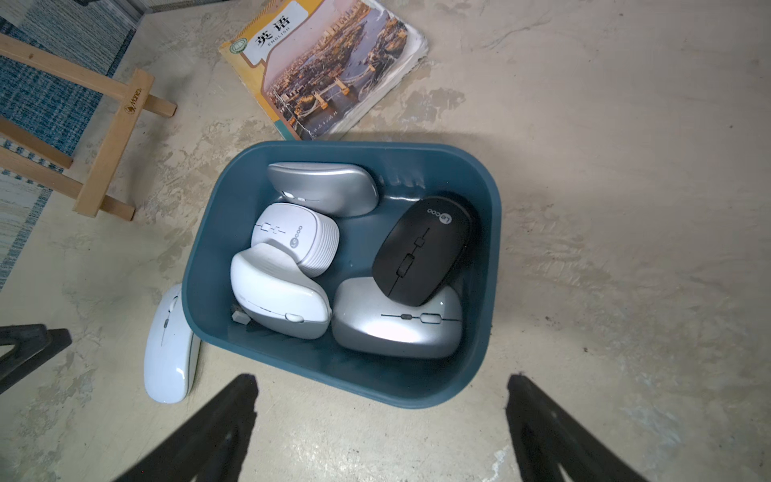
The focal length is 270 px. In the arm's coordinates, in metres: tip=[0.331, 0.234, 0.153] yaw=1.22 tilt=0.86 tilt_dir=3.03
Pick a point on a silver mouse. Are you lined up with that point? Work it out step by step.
Silver mouse: at (376, 325)
Going straight down, the gripper lands at: (425, 370)
Error right in the picture ~ -0.037 m
Error up in the picture ~ 0.030 m
Picture right, in the arm's axes = (cos(yaw), sin(yaw)) = (cos(1.22), sin(1.22)) = (0.344, 0.939)
Picture up, in the arm's axes = (-sin(yaw), cos(yaw)) = (-0.939, 0.344)
Move = error right * picture right + error up * picture up = -0.037 * (0.344, 0.939) + 0.030 * (-0.939, 0.344) = (-0.041, -0.024) m
Goal = tip + move = (0.331, 0.234) + (-0.041, -0.024) = (0.290, 0.210) m
Distance to move = sqrt((-0.041)**2 + (-0.024)**2) = 0.048 m
Lined up (within 0.02 m)? 0.048 >= 0.02, so no
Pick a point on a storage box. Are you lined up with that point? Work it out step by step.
Storage box: at (413, 171)
Going straight down, the gripper lands at: (425, 370)
Error right in the picture ~ 0.001 m
Error up in the picture ~ 0.145 m
Picture right, in the arm's axes = (cos(yaw), sin(yaw)) = (cos(1.22), sin(1.22)) = (0.344, 0.939)
Picture up, in the arm's axes = (-sin(yaw), cos(yaw)) = (-0.939, 0.344)
Move = error right * picture right + error up * picture up = 0.001 * (0.344, 0.939) + 0.145 * (-0.939, 0.344) = (-0.136, 0.051) m
Goal = tip + move = (0.331, 0.234) + (-0.136, 0.051) = (0.195, 0.285) m
Distance to move = sqrt((-0.136)**2 + 0.051**2) = 0.145 m
Lined up (within 0.02 m)? 0.145 >= 0.02, so no
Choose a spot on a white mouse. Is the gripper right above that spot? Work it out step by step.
White mouse: at (172, 342)
Going straight down, the gripper lands at: (425, 370)
Error right in the picture ~ -0.250 m
Error up in the picture ~ 0.017 m
Picture right, in the arm's axes = (cos(yaw), sin(yaw)) = (cos(1.22), sin(1.22)) = (0.344, 0.939)
Picture up, in the arm's axes = (-sin(yaw), cos(yaw)) = (-0.939, 0.344)
Move = error right * picture right + error up * picture up = -0.250 * (0.344, 0.939) + 0.017 * (-0.939, 0.344) = (-0.102, -0.229) m
Goal = tip + move = (0.331, 0.234) + (-0.102, -0.229) = (0.229, 0.005) m
Distance to move = sqrt((-0.102)**2 + (-0.229)**2) = 0.251 m
Lined up (within 0.02 m)? 0.251 >= 0.02, so no
